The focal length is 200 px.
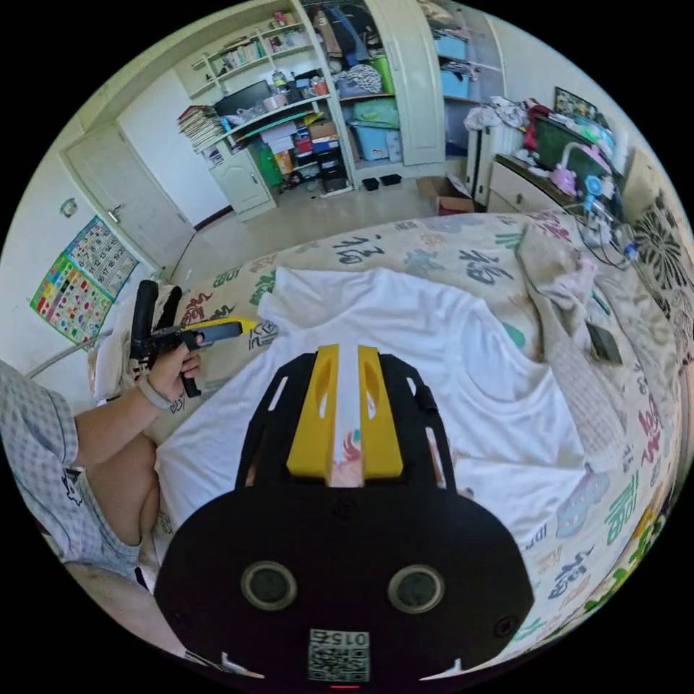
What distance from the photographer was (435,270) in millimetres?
333

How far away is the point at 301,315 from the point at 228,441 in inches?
9.54

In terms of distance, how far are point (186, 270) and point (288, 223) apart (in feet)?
3.583

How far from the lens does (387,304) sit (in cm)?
31.8

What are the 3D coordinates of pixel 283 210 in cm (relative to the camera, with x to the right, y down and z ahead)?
(-56.7, -121.5, 145.9)

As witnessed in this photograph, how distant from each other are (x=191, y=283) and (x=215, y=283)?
1317mm

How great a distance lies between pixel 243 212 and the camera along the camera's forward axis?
145.5 centimetres

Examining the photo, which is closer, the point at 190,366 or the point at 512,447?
the point at 512,447

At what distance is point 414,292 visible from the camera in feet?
1.044

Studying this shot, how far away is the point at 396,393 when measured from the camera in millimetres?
84

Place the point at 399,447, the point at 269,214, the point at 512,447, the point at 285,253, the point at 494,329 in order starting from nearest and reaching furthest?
the point at 399,447 < the point at 512,447 < the point at 494,329 < the point at 285,253 < the point at 269,214

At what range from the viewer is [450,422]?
22.8 centimetres

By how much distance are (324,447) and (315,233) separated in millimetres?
1387

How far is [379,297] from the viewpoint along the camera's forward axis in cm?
32.8

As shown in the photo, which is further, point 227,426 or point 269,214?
point 269,214

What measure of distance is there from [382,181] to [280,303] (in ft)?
5.462

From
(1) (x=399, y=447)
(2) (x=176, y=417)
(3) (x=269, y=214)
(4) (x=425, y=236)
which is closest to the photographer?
(1) (x=399, y=447)

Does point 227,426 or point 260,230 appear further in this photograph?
point 260,230

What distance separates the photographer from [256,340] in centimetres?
33.9

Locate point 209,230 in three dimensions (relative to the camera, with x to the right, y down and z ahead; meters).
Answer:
(-1.597, -1.386, 1.756)

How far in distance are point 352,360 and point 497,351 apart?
211 millimetres

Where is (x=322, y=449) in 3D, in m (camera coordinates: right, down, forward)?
(-0.009, 0.033, 0.064)

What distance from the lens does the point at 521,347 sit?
0.243 m
